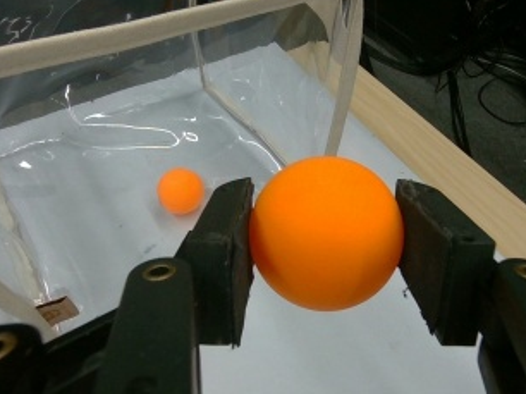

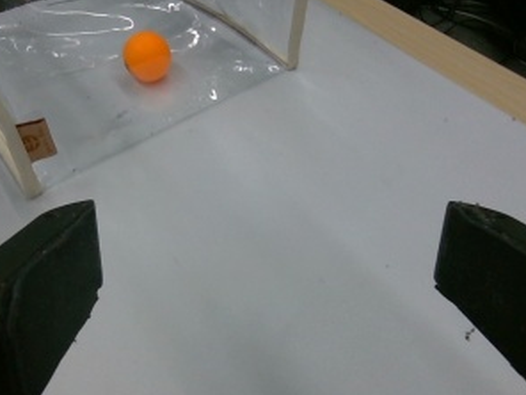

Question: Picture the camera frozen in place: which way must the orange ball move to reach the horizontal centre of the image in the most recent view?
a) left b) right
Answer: b) right

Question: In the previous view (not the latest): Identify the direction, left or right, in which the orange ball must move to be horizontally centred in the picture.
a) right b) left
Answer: a) right

